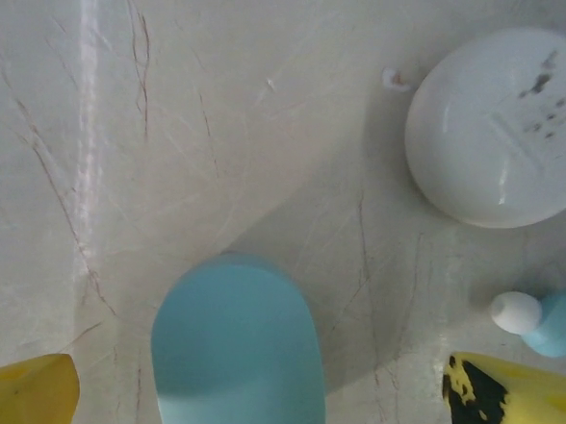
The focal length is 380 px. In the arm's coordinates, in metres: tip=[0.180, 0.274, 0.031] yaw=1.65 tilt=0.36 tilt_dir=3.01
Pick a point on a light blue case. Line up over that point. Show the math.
Light blue case: at (239, 361)
Going straight down, the gripper lands at: (259, 374)
Error right in the picture ≈ -0.006 m
Error up in the picture ≈ 0.004 m
Picture right, in the arm's axes = (cos(yaw), sin(yaw)) = (cos(1.65), sin(1.65)) = (-0.079, 0.997)
Picture up, in the arm's axes = (-sin(yaw), cos(yaw)) = (-0.997, -0.079)
Move = error right * picture right + error up * picture up = -0.006 * (-0.079, 0.997) + 0.004 * (-0.997, -0.079) = (-0.004, -0.006) m
Target = tip + move = (0.180, 0.274) + (-0.004, -0.006) = (0.176, 0.268) m
Length of the move = sqrt((-0.004)^2 + (-0.006)^2) = 0.007 m
Lined up before moving (within 0.02 m)? 0.007 < 0.02, so yes
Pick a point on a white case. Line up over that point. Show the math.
White case: at (494, 125)
Going straight down, the gripper lands at: (259, 374)
Error right in the picture ≈ 0.055 m
Error up in the picture ≈ 0.060 m
Picture right, in the arm's axes = (cos(yaw), sin(yaw)) = (cos(1.65), sin(1.65)) = (-0.079, 0.997)
Picture up, in the arm's axes = (-sin(yaw), cos(yaw)) = (-0.997, -0.079)
Move = error right * picture right + error up * picture up = 0.055 * (-0.079, 0.997) + 0.060 * (-0.997, -0.079) = (-0.064, 0.050) m
Target = tip + move = (0.180, 0.274) + (-0.064, 0.050) = (0.116, 0.324) m
Length of the move = sqrt((-0.064)^2 + 0.050^2) = 0.081 m
Lined up before moving (within 0.02 m)? 0.081 >= 0.02, so no
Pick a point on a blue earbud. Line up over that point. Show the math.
Blue earbud: at (549, 327)
Going straight down, the gripper lands at: (259, 374)
Error right in the picture ≈ 0.081 m
Error up in the picture ≈ 0.007 m
Picture right, in the arm's axes = (cos(yaw), sin(yaw)) = (cos(1.65), sin(1.65)) = (-0.079, 0.997)
Picture up, in the arm's axes = (-sin(yaw), cos(yaw)) = (-0.997, -0.079)
Move = error right * picture right + error up * picture up = 0.081 * (-0.079, 0.997) + 0.007 * (-0.997, -0.079) = (-0.013, 0.080) m
Target = tip + move = (0.180, 0.274) + (-0.013, 0.080) = (0.167, 0.354) m
Length of the move = sqrt((-0.013)^2 + 0.080^2) = 0.081 m
Lined up before moving (within 0.02 m)? 0.081 >= 0.02, so no
